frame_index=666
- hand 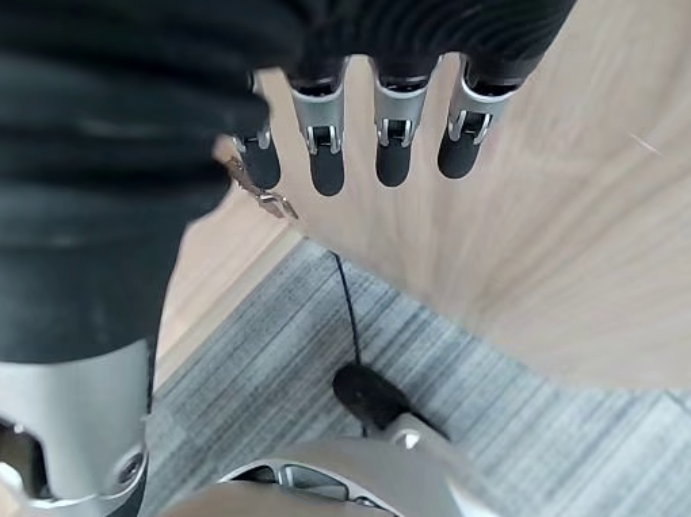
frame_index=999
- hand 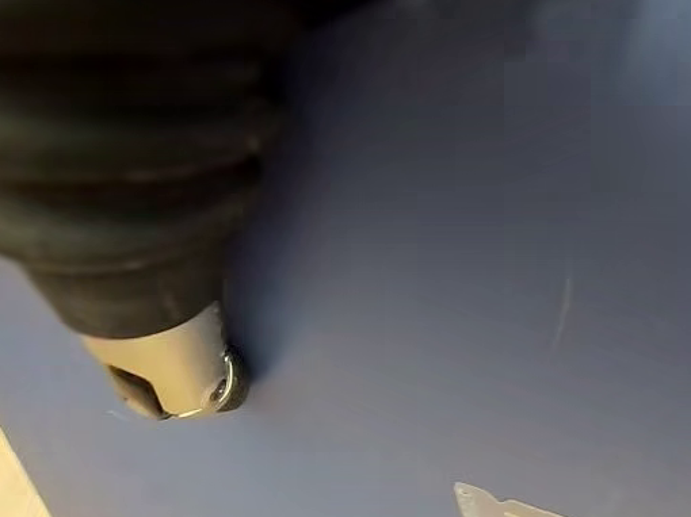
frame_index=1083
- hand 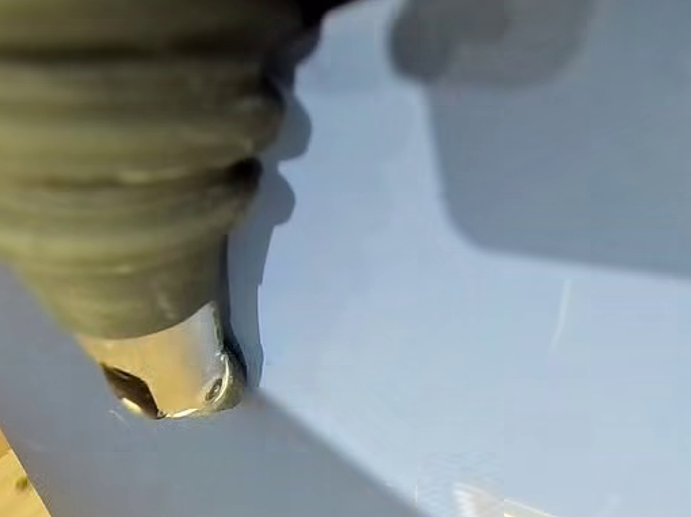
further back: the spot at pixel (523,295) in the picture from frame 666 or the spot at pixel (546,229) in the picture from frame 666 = The spot at pixel (523,295) in the picture from frame 666
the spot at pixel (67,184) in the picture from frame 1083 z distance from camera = 3 inches
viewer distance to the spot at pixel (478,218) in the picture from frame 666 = 11 inches
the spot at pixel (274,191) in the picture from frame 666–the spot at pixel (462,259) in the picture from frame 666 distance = 10 inches
